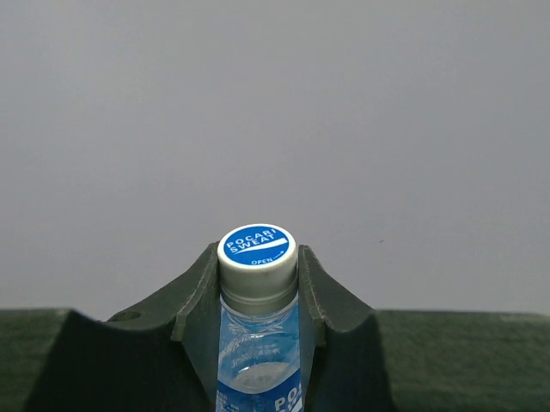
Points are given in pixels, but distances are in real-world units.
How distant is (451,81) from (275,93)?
0.704 ft

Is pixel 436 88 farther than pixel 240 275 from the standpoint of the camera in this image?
Yes

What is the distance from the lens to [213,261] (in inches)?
4.76

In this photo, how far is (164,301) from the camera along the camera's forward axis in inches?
3.65

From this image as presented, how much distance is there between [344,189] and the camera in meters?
0.44

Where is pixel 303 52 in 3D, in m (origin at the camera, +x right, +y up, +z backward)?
(0.032, 0.195, -0.416)

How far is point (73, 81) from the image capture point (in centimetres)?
43.1

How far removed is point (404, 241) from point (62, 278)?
0.49m

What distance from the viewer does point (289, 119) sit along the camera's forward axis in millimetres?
428

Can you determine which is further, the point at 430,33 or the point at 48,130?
the point at 48,130

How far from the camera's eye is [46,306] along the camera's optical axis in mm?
493

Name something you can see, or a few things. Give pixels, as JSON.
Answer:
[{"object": "clear plastic bottle", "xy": [256, 343]}]

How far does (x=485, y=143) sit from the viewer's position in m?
0.41

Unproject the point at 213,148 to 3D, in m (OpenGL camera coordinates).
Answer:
(-0.084, 0.081, -0.439)

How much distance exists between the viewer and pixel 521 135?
0.40 m

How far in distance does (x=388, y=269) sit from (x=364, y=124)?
191 millimetres

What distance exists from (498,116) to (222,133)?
34.0 cm
